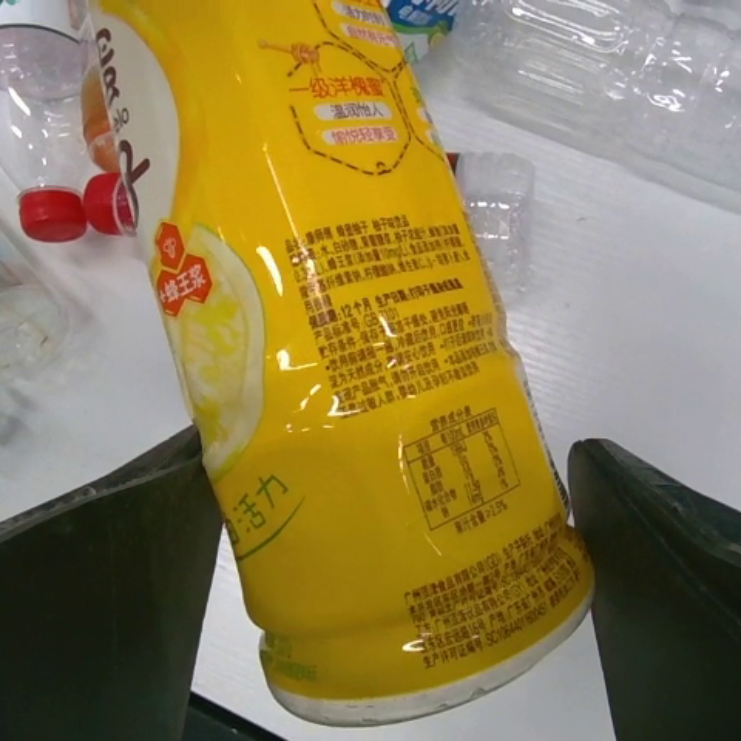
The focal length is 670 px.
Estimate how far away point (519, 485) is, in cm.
10.9
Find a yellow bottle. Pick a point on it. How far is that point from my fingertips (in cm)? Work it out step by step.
Where the fingertips would meet: at (401, 449), depth ≈ 14.9 cm
Yellow bottle: at (419, 575), depth ≈ 9.8 cm
Ahead = object depth − fingertip depth = 9.8 − 14.9 = -5.1 cm
Right of the fingertips ≈ 0.3 cm
Down from the fingertips ≈ 1.2 cm
Straight-line distance = √(ahead² + right² + down²) = √((-5.1)² + 0.3² + 1.2²) = 5.2 cm
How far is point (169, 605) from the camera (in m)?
0.111
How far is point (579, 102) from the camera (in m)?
0.351
